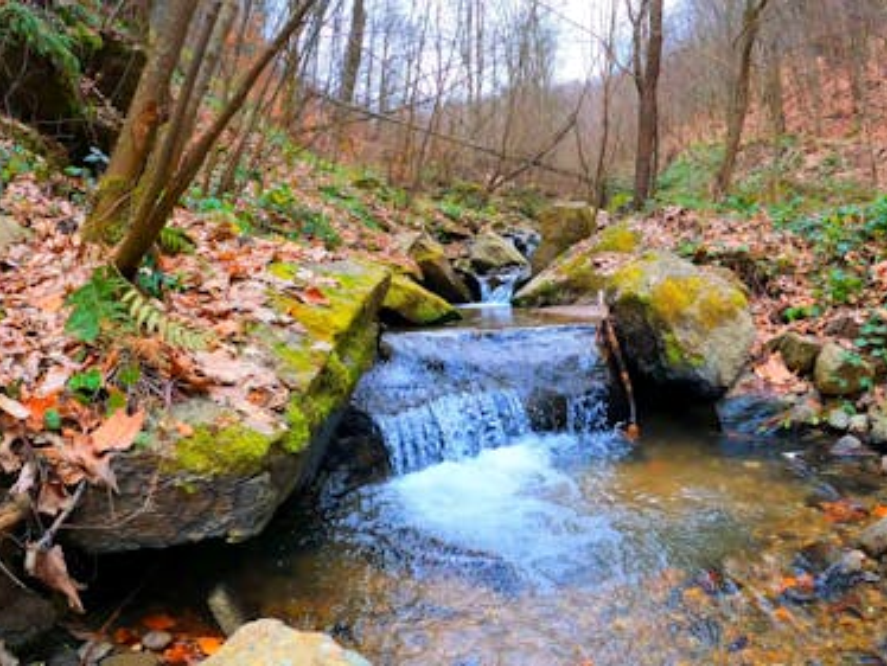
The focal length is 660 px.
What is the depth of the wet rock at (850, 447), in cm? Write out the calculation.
Endpoints: (830, 452), (871, 451)
True span: about 34.4 cm
Apparent span = sqrt((871 - 830)^2 + (452 - 451)^2) = 41 px
Distance from the camera = focal length * true span / apparent span = 660 * 34.4 / 41 = 553.8 cm
